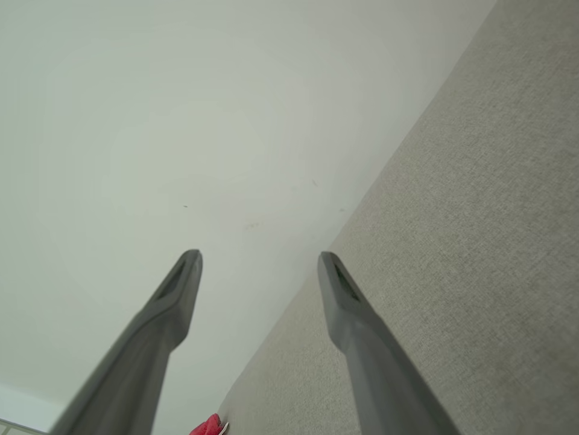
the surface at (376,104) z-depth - 58 cm
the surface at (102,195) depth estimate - 65 cm
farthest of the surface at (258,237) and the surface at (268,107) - the surface at (258,237)
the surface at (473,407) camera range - 16 cm
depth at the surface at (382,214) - 33 cm
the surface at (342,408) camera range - 25 cm
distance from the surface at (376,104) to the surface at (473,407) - 53 cm
